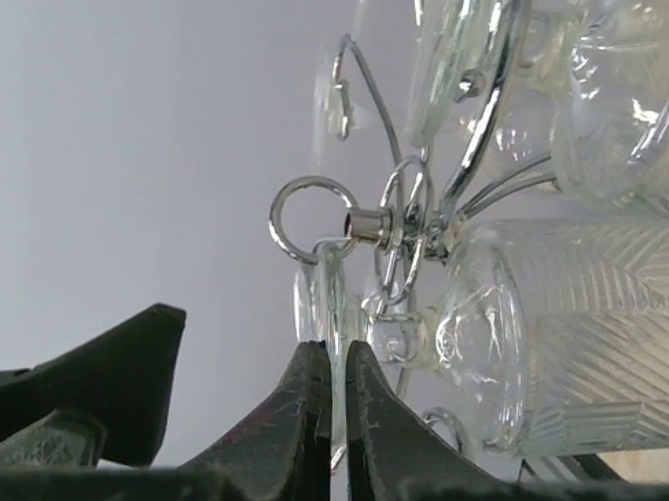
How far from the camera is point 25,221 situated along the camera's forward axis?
1.913 feet

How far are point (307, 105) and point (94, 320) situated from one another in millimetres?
308

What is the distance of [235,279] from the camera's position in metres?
0.626

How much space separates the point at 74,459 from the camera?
15.1 cm

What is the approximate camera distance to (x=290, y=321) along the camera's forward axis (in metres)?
0.645

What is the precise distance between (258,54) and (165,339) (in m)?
0.422

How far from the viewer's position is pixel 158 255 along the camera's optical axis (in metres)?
0.609

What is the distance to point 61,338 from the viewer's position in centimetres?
60.8

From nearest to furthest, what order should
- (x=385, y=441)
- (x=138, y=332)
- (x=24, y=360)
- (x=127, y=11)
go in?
(x=385, y=441)
(x=138, y=332)
(x=127, y=11)
(x=24, y=360)

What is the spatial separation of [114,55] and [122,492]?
1.972 feet

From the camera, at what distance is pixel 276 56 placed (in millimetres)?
588

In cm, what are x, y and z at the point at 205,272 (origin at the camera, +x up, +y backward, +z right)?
(-2.3, -62.0, -13.3)

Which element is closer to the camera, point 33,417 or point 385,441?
point 385,441

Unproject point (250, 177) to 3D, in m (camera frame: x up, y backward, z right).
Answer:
(0.073, -0.608, -0.084)

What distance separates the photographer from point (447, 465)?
0.251ft

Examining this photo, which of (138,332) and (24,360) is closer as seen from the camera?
(138,332)

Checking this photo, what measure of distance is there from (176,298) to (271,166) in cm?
16.8

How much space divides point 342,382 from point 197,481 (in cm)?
8.2

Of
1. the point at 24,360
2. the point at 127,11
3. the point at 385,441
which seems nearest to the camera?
the point at 385,441

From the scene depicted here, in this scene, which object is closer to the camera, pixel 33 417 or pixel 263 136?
pixel 33 417

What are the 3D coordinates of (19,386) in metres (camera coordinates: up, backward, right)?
(-0.055, -0.241, -0.127)

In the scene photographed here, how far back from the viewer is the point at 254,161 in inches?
23.83

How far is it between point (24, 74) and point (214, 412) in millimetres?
385
